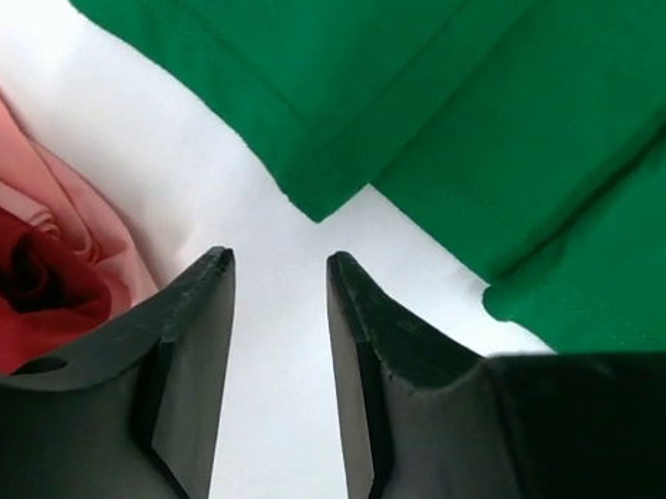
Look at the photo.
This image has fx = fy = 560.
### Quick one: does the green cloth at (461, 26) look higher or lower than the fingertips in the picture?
Higher

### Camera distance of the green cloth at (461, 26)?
14.6 centimetres

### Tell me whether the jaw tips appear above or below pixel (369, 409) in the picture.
Above

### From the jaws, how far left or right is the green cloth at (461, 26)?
Right: 4.8 centimetres

